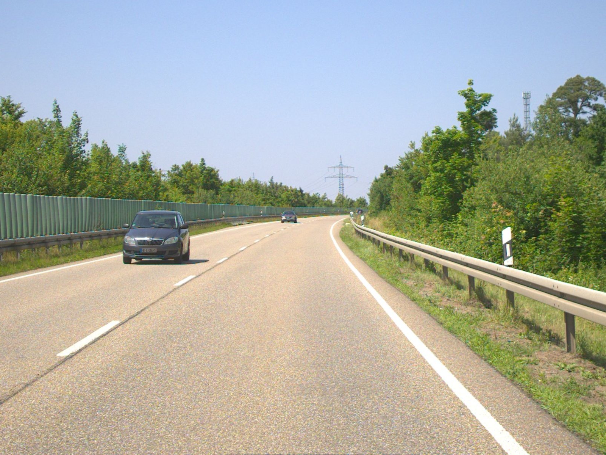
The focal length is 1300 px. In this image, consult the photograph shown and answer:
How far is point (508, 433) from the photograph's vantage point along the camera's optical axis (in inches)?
352

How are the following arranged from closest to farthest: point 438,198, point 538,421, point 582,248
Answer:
point 538,421 → point 582,248 → point 438,198

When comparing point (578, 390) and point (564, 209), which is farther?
point (564, 209)

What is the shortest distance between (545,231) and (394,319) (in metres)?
19.9

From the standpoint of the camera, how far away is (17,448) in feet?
27.2

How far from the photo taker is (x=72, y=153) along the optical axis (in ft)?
193

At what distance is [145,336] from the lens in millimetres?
15272

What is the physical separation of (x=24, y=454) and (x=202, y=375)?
386cm

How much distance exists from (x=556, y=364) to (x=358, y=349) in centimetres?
216

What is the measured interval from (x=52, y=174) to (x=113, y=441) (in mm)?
45166

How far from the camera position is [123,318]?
17.8 m

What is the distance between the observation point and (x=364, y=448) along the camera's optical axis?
27.3ft

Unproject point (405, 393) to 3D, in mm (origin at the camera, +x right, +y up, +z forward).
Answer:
(863, -1380, 10897)

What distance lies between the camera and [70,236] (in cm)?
3963

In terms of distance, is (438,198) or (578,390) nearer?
(578,390)

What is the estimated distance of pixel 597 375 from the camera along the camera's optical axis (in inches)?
507

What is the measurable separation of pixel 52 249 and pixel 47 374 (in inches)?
1102

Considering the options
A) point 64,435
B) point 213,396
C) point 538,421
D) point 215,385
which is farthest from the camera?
point 215,385

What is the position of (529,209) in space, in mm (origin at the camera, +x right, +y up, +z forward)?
(6518, 499, 37358)

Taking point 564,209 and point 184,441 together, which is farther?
point 564,209

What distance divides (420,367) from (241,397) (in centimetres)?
259

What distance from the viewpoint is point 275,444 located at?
8493mm

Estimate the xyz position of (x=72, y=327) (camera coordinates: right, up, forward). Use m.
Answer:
(-2.93, -1.26, 16.47)
